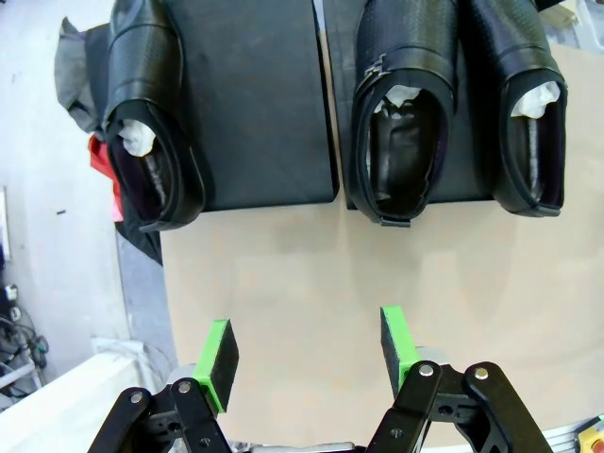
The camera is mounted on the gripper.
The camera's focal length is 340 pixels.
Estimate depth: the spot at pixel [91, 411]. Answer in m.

1.159

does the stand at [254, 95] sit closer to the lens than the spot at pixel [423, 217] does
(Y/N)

Y

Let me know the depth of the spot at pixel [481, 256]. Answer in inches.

15.4

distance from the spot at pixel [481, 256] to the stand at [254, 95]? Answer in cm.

32.6

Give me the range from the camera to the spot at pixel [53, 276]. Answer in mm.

1626

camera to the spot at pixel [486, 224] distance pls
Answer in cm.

38.6

